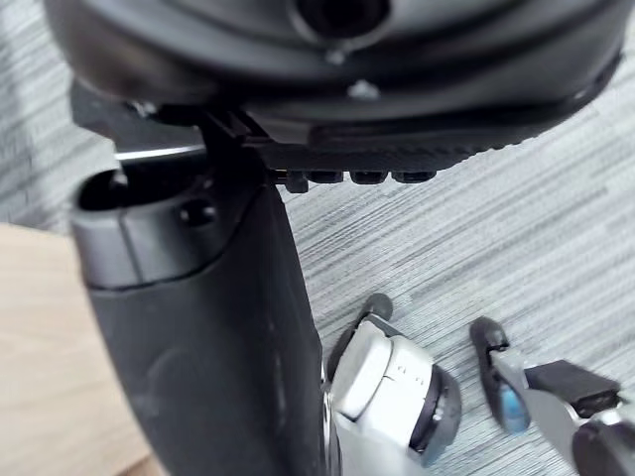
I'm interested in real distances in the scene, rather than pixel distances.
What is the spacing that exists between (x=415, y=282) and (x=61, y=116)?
3.526 ft

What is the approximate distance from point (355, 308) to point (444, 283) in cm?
18.3

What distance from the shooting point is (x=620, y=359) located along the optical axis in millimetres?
524

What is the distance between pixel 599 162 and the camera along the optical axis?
0.57m

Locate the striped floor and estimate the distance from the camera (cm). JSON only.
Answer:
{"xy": [515, 219], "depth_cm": 58.3}

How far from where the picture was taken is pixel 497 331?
0.52 meters

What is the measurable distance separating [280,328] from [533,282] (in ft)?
2.10

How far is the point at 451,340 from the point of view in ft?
1.87

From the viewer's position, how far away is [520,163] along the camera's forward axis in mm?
599

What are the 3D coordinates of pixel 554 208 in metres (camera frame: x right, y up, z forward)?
(0.443, 0.066, 0.575)

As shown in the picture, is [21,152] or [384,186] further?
[21,152]

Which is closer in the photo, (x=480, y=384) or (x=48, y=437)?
(x=48, y=437)

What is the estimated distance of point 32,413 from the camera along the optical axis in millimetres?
365

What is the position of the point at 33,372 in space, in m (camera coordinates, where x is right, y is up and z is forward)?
(-0.388, -0.173, 0.390)

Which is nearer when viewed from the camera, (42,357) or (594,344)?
(42,357)

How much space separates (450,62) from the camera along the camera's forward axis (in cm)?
4.3

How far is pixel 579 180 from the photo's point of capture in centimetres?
57.4

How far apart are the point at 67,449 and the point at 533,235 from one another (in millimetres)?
817
